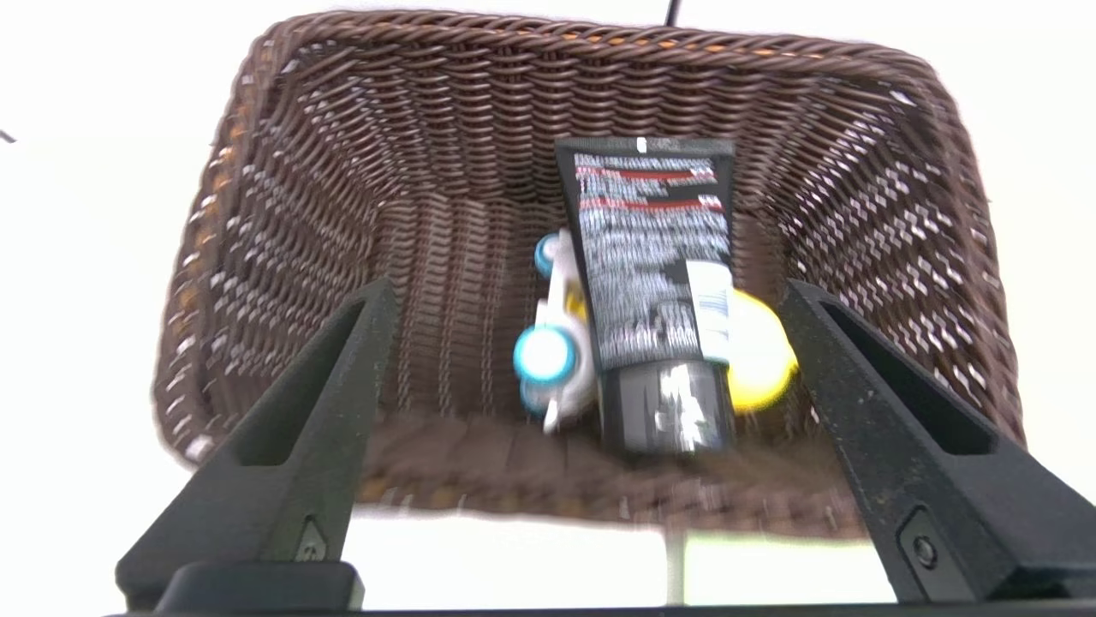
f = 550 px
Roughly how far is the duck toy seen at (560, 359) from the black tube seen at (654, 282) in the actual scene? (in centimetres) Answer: 4.8 cm.
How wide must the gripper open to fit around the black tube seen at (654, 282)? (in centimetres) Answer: 5.5 cm.
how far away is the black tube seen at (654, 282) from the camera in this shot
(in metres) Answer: 0.205 m.
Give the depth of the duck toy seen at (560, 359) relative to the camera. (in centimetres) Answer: 22.1 cm.
